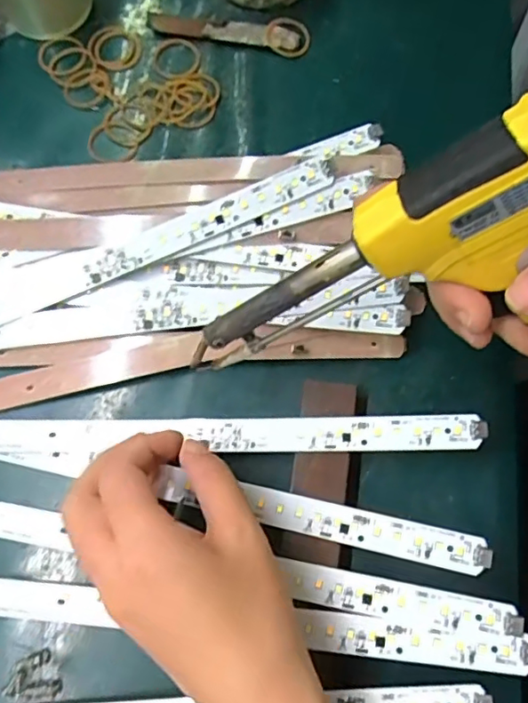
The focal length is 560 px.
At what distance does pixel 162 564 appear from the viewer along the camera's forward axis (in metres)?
0.21

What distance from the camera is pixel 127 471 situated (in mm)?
236

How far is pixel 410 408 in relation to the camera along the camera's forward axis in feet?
1.02

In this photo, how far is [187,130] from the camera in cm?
37.2

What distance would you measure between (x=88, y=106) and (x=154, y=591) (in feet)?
1.03

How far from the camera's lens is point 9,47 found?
402mm

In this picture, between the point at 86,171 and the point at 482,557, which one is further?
the point at 86,171

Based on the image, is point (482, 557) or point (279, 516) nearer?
point (482, 557)

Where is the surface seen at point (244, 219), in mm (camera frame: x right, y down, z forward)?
(-10, -73, 313)

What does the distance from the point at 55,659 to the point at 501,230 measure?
0.948ft

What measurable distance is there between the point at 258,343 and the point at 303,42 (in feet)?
0.79

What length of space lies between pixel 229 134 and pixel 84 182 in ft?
0.32

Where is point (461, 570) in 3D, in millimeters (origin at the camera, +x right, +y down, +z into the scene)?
(94, 104, 254)

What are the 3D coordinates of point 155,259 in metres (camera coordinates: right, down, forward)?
(-0.060, -0.051, 0.318)

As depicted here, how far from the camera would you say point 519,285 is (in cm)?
20.6

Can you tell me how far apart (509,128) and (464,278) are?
5.8 centimetres

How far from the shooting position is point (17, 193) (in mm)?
346

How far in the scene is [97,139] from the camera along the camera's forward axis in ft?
1.22

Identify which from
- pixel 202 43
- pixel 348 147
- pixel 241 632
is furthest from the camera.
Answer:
pixel 202 43

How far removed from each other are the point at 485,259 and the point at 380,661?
0.615ft

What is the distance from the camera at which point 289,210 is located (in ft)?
1.02

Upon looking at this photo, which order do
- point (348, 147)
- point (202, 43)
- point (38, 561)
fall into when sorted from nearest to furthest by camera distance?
point (38, 561), point (348, 147), point (202, 43)

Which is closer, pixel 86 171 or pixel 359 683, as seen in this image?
pixel 359 683
